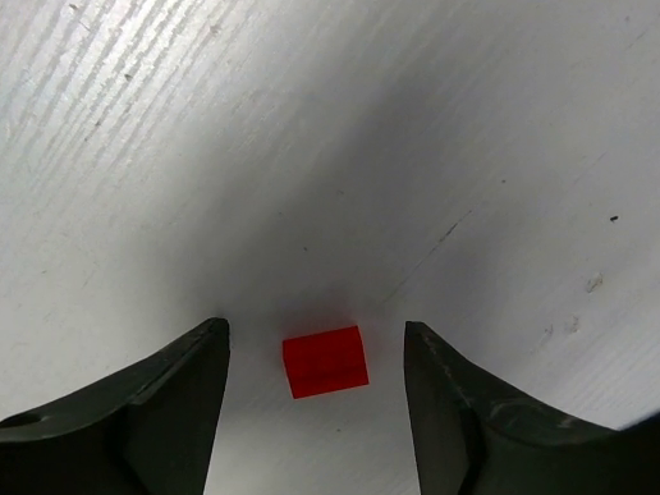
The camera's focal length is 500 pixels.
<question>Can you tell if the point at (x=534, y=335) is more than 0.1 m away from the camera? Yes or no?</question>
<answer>Yes</answer>
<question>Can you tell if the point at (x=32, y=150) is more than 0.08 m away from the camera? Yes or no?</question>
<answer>Yes</answer>
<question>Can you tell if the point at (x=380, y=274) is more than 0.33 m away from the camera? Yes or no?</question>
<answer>No</answer>
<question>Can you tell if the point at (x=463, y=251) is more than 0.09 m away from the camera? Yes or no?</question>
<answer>Yes</answer>
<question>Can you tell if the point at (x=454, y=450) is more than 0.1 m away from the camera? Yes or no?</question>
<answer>No</answer>
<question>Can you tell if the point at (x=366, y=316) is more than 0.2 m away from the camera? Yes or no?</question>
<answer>No</answer>
